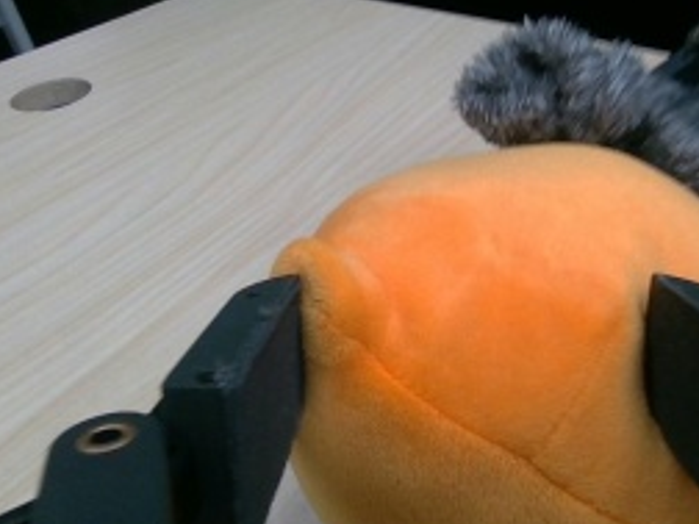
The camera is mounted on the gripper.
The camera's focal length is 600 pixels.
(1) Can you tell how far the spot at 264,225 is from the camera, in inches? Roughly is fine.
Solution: 11
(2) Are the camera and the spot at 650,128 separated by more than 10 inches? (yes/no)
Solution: no
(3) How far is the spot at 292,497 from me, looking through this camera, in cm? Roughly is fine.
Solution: 18
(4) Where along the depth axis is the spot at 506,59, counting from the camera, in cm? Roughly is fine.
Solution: 17
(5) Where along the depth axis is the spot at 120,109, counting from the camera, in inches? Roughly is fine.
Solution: 15
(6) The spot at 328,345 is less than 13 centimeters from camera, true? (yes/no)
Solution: yes
